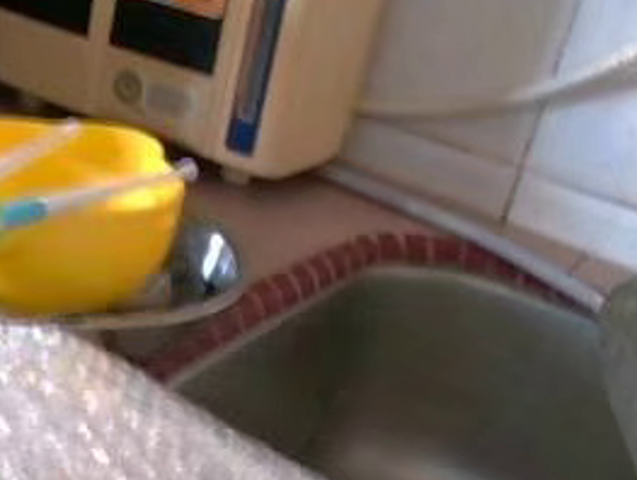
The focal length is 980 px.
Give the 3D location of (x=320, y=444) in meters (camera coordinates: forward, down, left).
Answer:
(0.564, 0.118, -0.001)

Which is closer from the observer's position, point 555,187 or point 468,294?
point 468,294

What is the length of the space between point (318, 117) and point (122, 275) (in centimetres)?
24.5

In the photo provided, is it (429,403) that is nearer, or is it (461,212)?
(429,403)

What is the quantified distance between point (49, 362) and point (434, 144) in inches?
16.66

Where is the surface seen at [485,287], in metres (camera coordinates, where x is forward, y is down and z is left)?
(0.569, 0.027, -0.094)

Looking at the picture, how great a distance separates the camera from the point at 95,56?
1.841ft

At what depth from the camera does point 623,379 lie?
9.9 centimetres

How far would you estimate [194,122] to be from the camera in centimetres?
54.5

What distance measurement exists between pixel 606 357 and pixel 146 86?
1.561 feet

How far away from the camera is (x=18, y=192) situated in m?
0.369

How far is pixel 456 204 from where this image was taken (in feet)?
2.163

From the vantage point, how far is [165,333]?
0.379 metres

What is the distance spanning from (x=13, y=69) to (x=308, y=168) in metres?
0.193

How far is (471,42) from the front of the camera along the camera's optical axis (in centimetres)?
63.9

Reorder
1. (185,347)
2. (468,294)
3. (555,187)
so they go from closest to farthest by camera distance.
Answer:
(185,347) → (468,294) → (555,187)

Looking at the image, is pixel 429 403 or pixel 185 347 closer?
pixel 185 347

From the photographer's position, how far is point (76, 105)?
1.884ft

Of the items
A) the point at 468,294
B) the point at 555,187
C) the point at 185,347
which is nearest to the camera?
the point at 185,347

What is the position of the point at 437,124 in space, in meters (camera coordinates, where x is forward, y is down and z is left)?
(0.658, -0.076, -0.077)

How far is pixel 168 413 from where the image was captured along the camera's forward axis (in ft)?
0.905

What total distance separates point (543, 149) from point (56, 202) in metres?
0.391

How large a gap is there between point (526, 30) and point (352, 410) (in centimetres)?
25.9
